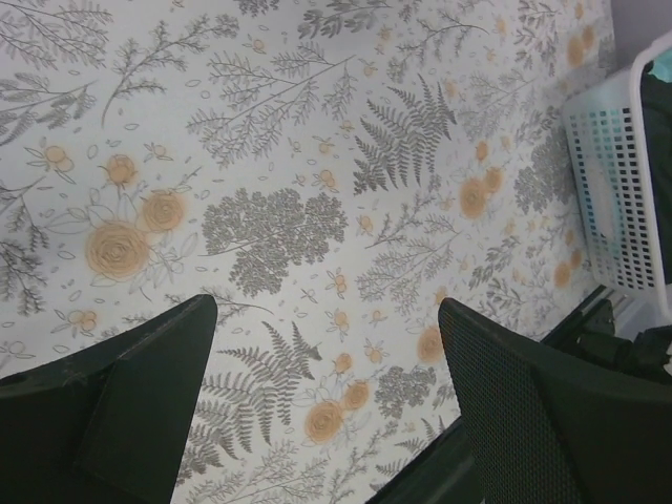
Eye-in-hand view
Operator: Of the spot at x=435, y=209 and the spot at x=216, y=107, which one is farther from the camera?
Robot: The spot at x=435, y=209
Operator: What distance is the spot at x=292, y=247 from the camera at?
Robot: Approximately 35.4 centimetres
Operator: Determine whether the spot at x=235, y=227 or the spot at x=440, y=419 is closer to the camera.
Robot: The spot at x=235, y=227
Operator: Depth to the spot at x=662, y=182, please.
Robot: Approximately 49.6 centimetres
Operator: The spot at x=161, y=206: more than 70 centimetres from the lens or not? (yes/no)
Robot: No
